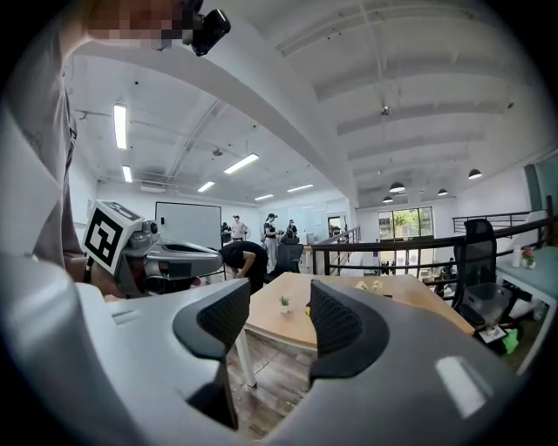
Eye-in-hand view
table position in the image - (298,324)
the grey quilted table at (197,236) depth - No grey quilted table in view.
